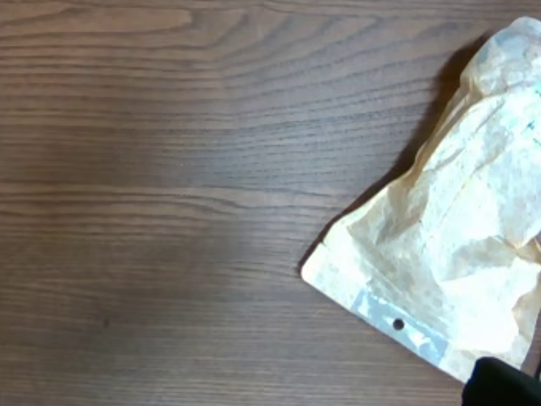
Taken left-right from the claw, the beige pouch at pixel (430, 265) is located 5.4 inches right.
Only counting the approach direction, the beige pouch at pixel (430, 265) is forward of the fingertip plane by 8.2 inches.
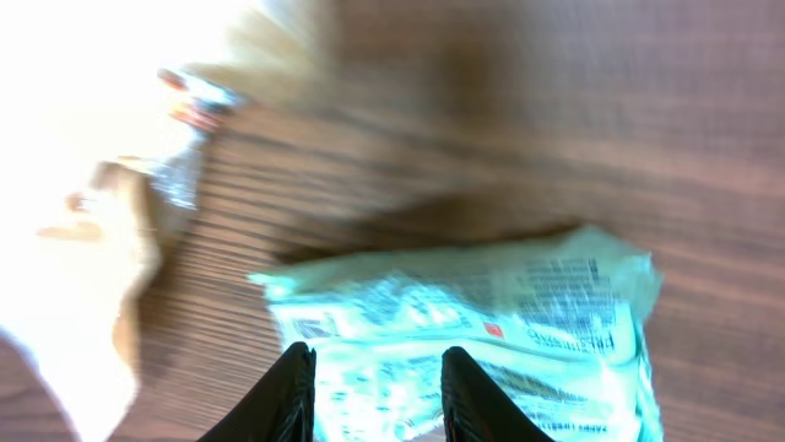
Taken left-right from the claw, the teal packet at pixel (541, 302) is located 1.6 inches right.
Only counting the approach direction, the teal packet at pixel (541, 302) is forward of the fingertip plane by 0.6 inches.
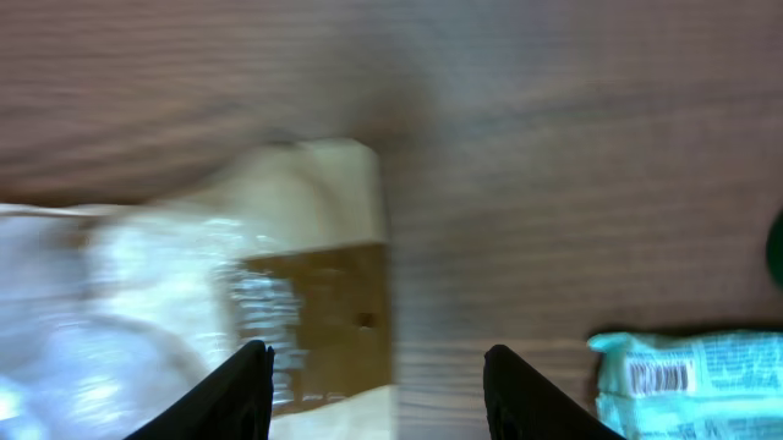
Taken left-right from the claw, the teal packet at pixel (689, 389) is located 5.2 inches right.
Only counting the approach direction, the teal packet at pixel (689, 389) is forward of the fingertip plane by 2.2 inches.
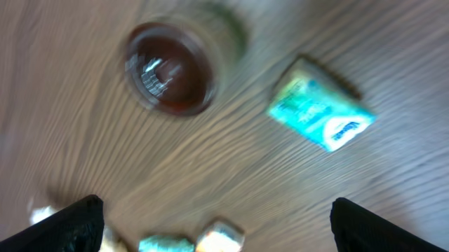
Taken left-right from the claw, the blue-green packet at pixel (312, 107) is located 2.8 inches right.
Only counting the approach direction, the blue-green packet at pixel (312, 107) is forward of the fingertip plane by 4.0 inches.
